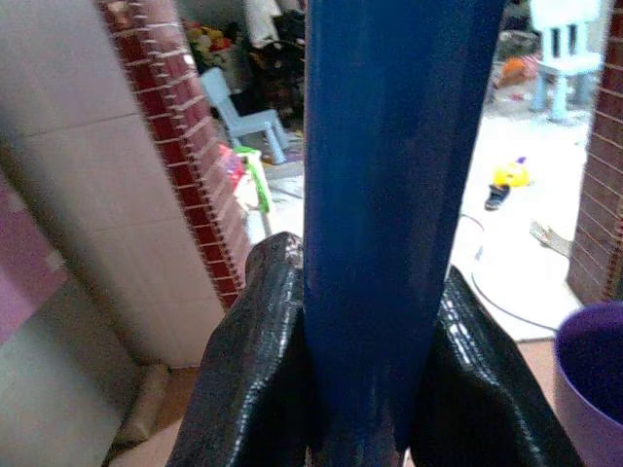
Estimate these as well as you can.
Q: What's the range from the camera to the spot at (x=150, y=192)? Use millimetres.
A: 873mm
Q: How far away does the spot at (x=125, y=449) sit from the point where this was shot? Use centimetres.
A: 97cm
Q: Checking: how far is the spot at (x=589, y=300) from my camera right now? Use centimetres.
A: 103cm
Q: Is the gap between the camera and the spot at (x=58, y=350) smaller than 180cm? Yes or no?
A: yes
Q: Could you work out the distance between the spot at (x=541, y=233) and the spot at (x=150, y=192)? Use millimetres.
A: 1203mm
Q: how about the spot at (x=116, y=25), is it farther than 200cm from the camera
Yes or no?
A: no
